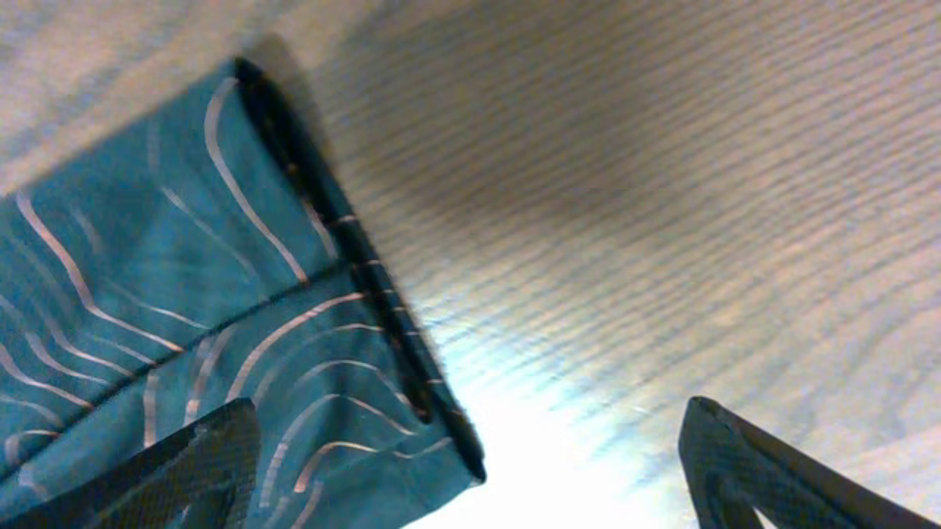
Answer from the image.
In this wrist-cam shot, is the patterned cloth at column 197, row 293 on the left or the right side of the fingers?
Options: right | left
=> left
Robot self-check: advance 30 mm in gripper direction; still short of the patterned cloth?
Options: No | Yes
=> Yes
